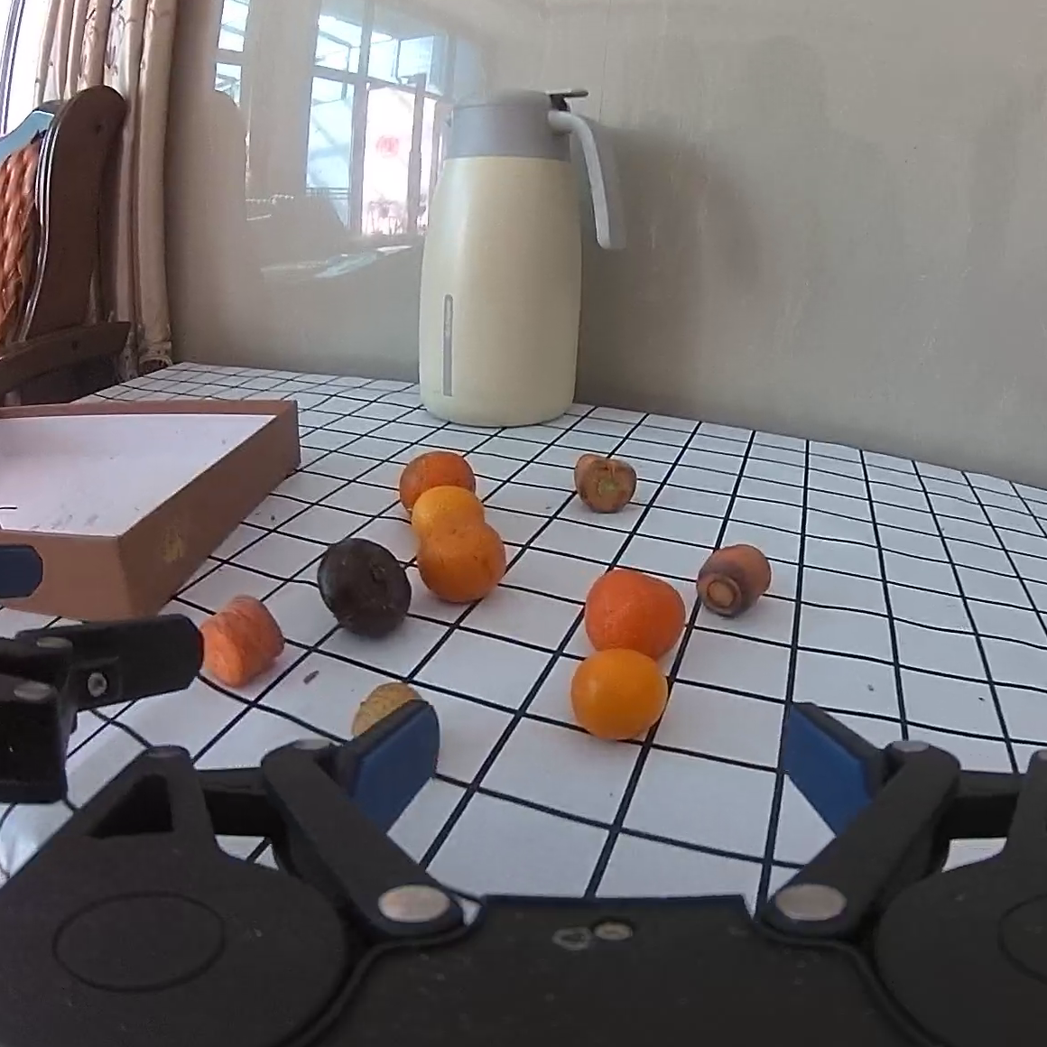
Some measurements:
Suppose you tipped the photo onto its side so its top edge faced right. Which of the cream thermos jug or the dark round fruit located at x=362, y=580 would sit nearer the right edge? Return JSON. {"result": "the cream thermos jug"}
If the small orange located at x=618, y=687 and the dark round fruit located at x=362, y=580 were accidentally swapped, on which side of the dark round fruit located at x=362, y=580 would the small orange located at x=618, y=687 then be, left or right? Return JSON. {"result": "left"}
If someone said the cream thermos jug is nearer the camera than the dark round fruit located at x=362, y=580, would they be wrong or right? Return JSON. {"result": "wrong"}
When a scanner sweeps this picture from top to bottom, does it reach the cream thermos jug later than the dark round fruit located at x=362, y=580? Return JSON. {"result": "no"}
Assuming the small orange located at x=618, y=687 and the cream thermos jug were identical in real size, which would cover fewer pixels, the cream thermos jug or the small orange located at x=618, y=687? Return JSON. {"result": "the cream thermos jug"}
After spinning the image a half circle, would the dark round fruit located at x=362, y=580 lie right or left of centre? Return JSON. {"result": "right"}
